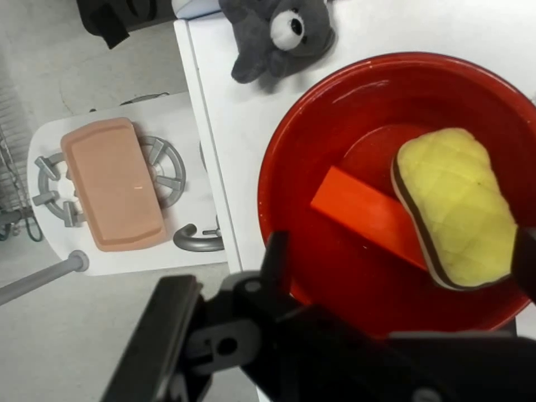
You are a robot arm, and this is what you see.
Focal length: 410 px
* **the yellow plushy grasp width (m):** 0.047
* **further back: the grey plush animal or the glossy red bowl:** glossy red bowl
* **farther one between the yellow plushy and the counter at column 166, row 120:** counter
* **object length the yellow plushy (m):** 0.085
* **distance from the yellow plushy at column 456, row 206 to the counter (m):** 0.617
